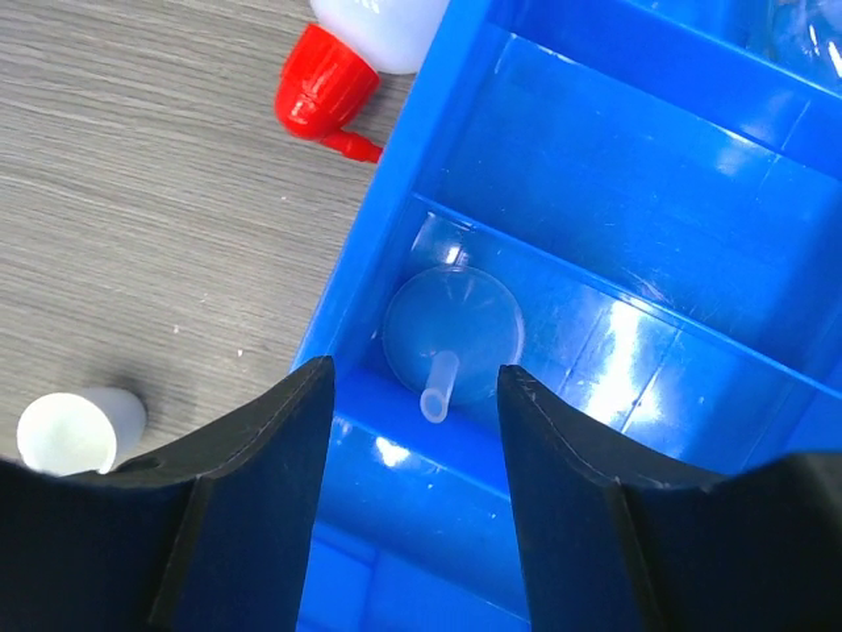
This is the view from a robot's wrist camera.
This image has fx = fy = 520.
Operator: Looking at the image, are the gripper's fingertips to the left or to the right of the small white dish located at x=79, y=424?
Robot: right
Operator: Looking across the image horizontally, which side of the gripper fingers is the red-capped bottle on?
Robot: left
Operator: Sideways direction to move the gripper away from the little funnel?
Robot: left
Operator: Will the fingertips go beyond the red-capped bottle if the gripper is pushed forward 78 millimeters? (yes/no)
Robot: no
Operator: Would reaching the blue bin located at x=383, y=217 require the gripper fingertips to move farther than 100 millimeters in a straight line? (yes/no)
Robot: no
